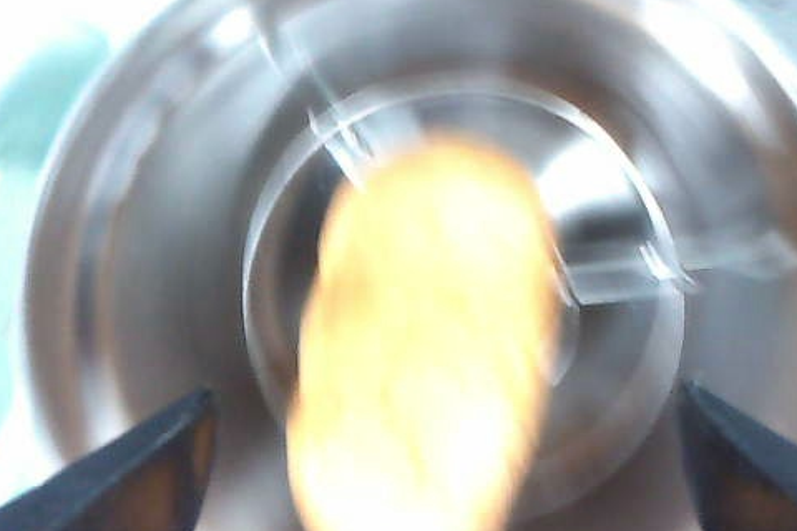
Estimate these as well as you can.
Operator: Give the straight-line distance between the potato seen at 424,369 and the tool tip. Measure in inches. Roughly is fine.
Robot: 1 inch
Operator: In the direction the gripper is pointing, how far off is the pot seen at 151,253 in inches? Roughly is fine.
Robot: 2 inches
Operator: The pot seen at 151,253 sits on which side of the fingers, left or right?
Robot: left
